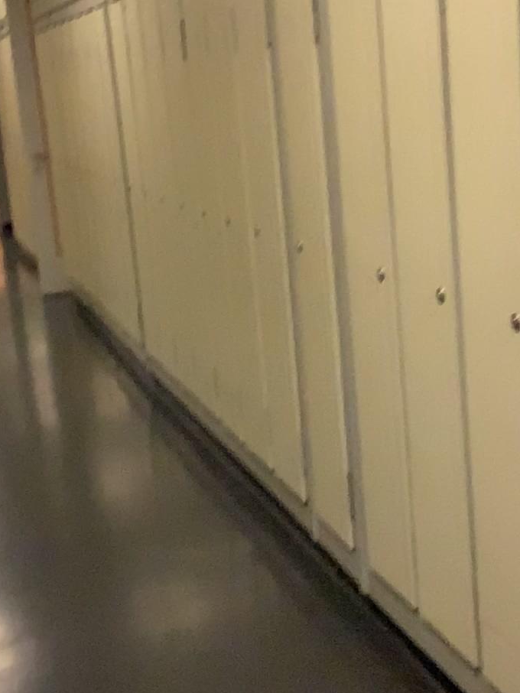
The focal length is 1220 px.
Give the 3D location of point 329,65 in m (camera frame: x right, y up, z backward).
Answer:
(0.17, 0.67, -2.88)

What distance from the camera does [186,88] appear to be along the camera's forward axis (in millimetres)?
4338

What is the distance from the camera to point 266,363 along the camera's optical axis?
377cm

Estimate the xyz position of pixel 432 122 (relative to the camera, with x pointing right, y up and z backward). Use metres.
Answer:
(0.34, 0.44, -2.36)

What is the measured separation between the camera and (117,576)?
3.54m

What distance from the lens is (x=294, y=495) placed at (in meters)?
3.70

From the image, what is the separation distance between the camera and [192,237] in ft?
14.8

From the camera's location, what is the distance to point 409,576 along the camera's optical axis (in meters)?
2.89

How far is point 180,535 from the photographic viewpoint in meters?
3.81

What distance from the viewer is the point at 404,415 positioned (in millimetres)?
2751

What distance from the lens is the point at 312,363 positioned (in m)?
3.33
